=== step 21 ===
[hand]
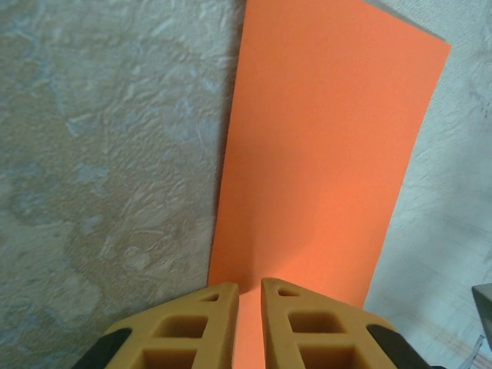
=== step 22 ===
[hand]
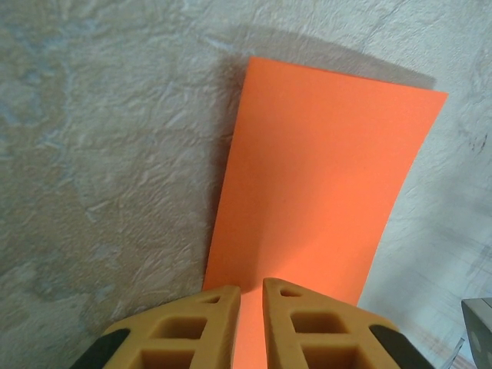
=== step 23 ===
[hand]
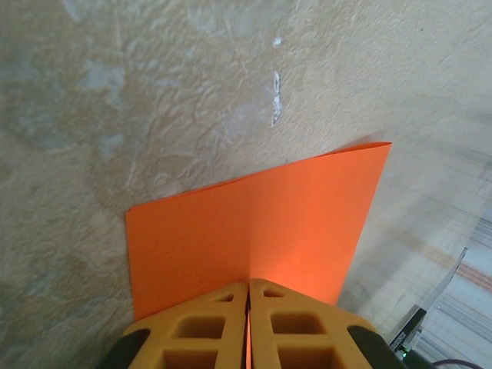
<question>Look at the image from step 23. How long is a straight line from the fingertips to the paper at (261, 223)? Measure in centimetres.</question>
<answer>2.6</answer>
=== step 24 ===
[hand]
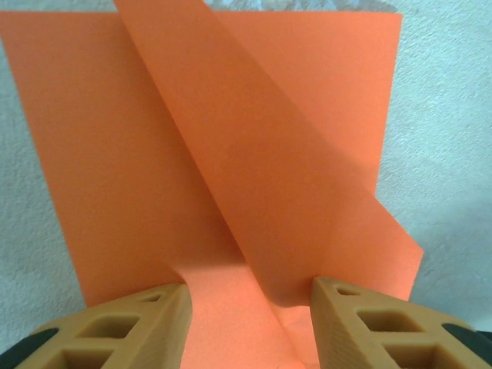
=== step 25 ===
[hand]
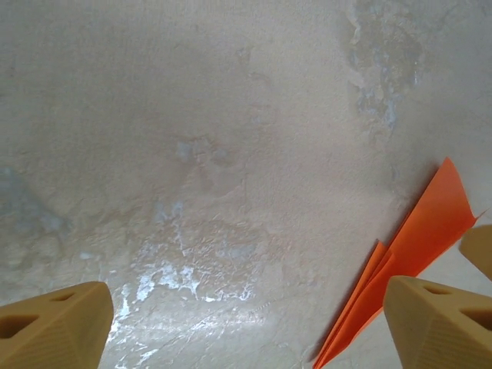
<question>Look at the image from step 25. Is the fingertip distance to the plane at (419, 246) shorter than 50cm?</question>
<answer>yes</answer>
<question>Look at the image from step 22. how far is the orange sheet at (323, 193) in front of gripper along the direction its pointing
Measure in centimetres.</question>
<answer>1.9</answer>
